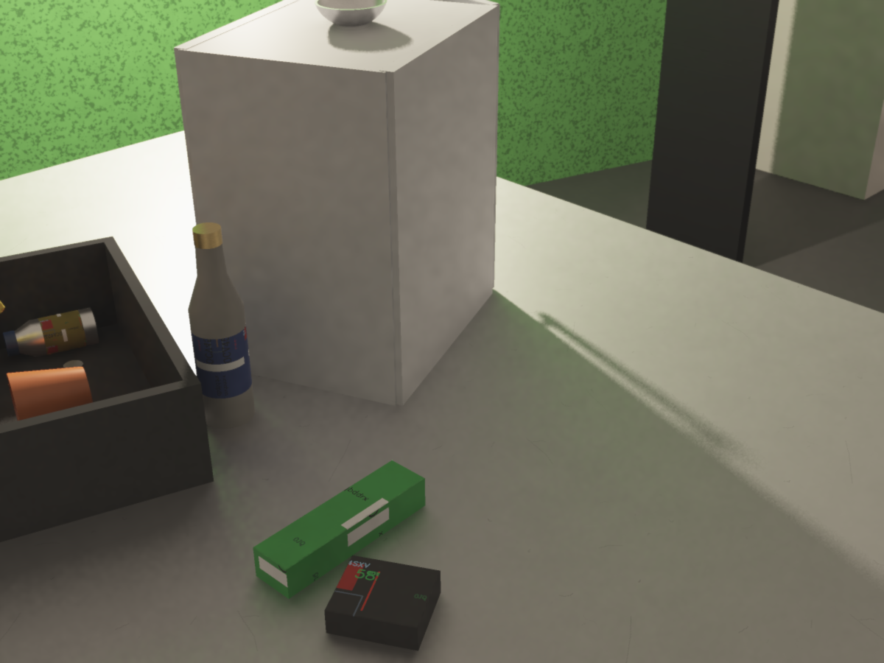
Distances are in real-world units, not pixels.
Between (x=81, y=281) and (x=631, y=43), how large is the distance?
120.30 inches

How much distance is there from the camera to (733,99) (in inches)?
126.97

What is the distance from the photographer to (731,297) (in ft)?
4.94

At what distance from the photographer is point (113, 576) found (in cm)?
102.3

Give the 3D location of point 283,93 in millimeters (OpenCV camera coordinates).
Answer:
(-164, -246, 1138)

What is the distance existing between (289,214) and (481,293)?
355 mm

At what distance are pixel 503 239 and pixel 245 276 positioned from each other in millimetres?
522

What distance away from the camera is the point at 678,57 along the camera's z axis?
3.31 meters

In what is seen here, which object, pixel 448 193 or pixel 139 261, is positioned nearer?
pixel 448 193

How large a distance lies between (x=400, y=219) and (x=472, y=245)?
0.25 m

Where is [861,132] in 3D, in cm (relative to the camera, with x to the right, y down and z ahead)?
(147.3, -69.7, 387.3)

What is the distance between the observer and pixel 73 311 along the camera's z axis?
54.22 inches

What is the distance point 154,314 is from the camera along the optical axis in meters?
1.22

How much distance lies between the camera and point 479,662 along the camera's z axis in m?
0.93

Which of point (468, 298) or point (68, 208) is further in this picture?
point (68, 208)

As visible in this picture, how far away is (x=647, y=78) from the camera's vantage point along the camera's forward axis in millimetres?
4148

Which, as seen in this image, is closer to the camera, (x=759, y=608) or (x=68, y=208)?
(x=759, y=608)
